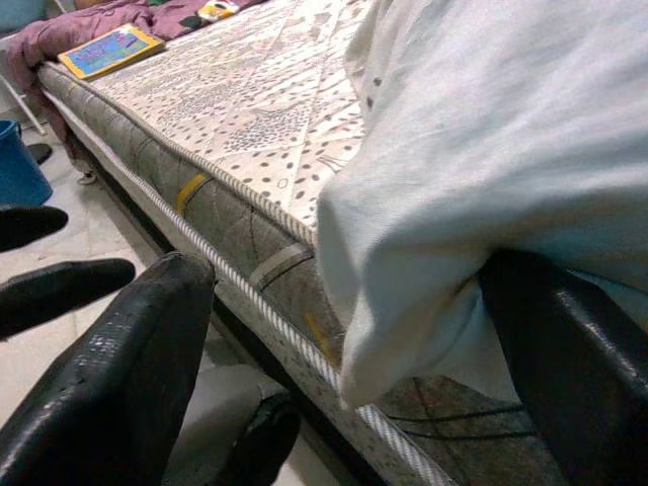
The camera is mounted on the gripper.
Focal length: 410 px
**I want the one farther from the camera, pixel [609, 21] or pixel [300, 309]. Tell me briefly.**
That's pixel [300, 309].

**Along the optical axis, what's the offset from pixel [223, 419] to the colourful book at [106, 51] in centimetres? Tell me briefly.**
Something like 56.6 centimeters.

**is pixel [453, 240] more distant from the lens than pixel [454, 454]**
nope

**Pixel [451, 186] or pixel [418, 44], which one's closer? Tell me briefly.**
Pixel [451, 186] is in front.

